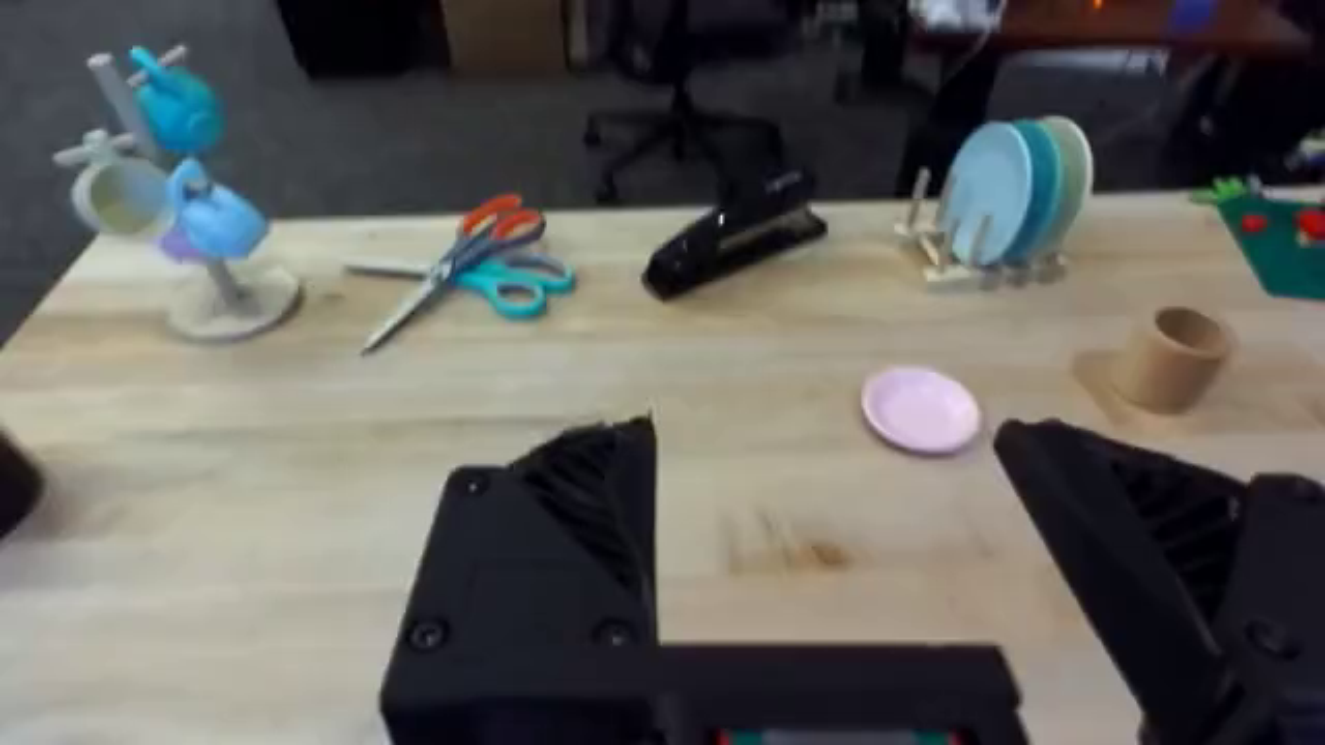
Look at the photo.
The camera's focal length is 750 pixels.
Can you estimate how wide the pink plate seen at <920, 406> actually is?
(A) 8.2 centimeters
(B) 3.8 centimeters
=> (A) 8.2 centimeters
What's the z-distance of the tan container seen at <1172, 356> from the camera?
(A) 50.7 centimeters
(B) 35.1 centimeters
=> (A) 50.7 centimeters
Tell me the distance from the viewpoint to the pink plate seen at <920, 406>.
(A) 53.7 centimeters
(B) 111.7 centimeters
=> (A) 53.7 centimeters
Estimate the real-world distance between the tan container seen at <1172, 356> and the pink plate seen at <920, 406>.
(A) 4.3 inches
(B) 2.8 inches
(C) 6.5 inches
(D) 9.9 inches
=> (C) 6.5 inches
